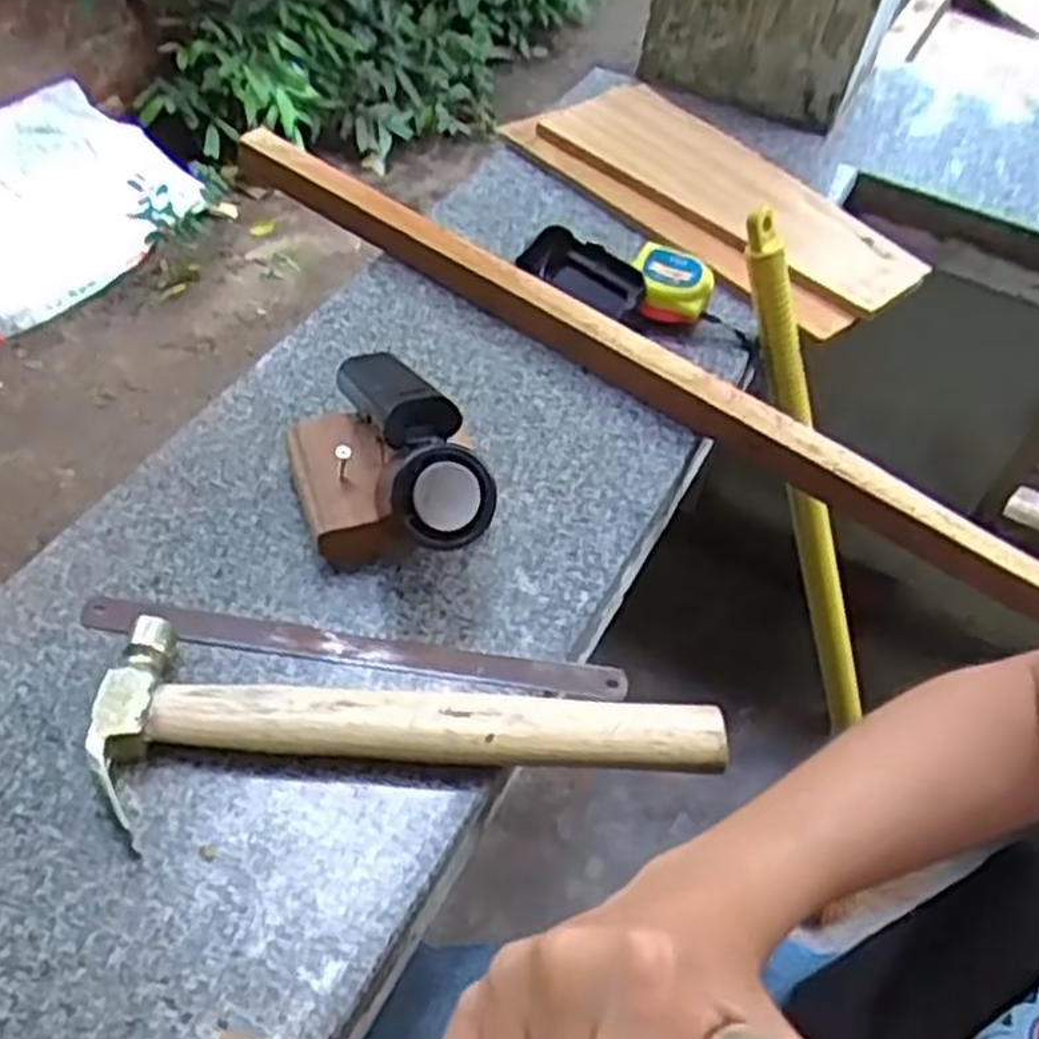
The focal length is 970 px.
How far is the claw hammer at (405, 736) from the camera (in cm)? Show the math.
Opposite edges: (104, 799), (722, 712)
True size across the view ≈ 31.8 cm
Apparent size = √((722 − 104)² + (799 − 712)²) = 624 px
Distance from the camera = focal length × true size ÷ apparent size = 970 × 31.8 ÷ 624 = 49.4 cm
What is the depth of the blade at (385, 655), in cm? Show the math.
Opposite edges: (81, 610), (626, 687)
True size across the view ≈ 31.1 cm
Apparent size = √((626 − 81)² + (687 − 610)²) = 550 px
Distance from the camera = focal length × true size ÷ apparent size = 970 × 31.1 ÷ 550 = 54.8 cm
